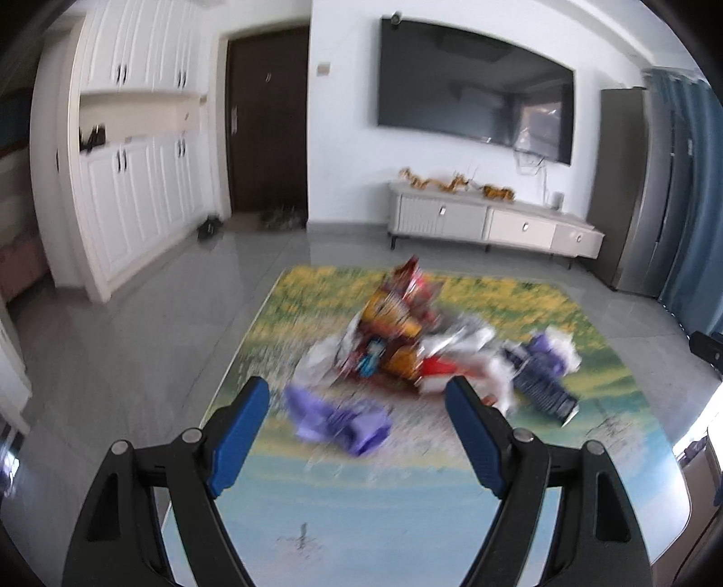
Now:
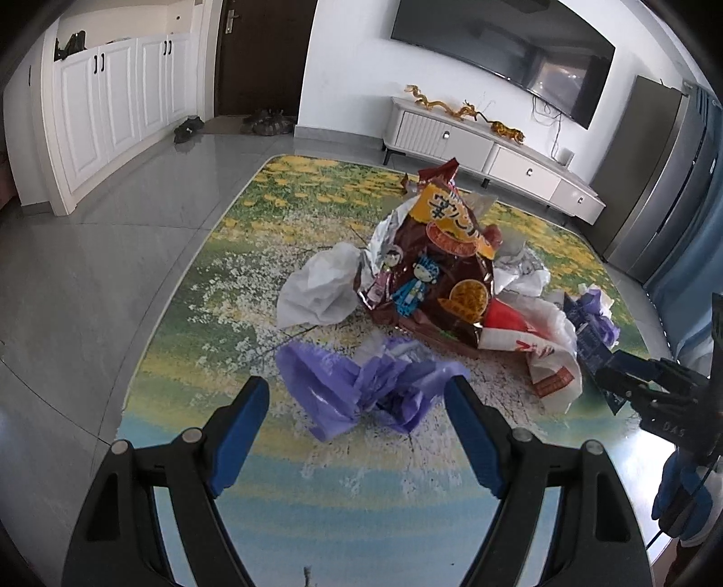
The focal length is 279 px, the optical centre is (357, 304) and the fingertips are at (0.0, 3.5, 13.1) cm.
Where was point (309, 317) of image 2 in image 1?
[310, 383]
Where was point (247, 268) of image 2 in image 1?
[273, 356]
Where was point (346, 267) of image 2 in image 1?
[331, 350]
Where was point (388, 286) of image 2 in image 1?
[356, 360]
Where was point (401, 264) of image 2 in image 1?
[363, 344]
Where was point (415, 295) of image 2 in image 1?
[373, 362]
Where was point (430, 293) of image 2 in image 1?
[383, 360]
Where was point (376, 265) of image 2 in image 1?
[348, 347]
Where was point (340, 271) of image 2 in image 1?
[328, 353]
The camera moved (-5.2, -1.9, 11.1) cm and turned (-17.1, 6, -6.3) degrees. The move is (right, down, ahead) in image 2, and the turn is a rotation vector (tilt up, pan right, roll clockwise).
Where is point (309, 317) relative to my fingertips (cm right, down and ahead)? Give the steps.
In image 1: (310, 383)
Lens distortion: too large to triangulate
Depth ≈ 18.2 cm
Right of the camera = (x − centre x) × depth / focal length = (309 − 357) × 18.2 / 279 = -3.1 cm
Down from the camera = (y − centre y) × depth / focal length = (317 − 304) × 18.2 / 279 = 0.8 cm
Offset = (right, down, depth) − fingertips = (-3.1, 0.8, 18.2) − (0.0, 3.5, 13.1) = (-3.1, -2.7, 5.1) cm
Is that point where the fingertips would close? no
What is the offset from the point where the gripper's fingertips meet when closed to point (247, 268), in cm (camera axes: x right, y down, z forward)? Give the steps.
In image 1: (273, 356)
Lens distortion: small
Without the rotation = (273, 356) rotated by (17.1, -6, 6.3) degrees = (240, 261)
Parallax in x = 240 − 247 = -7 px, too small to triangulate
Depth ≈ 20.0 cm
Right of the camera ≈ -8.4 cm
Down from the camera ≈ -2.8 cm
Offset = (right, down, depth) − fingertips = (-8.4, -2.8, 20.0) − (0.0, 3.5, 13.1) = (-8.4, -6.3, 6.9) cm
Is that point where the fingertips would close? no
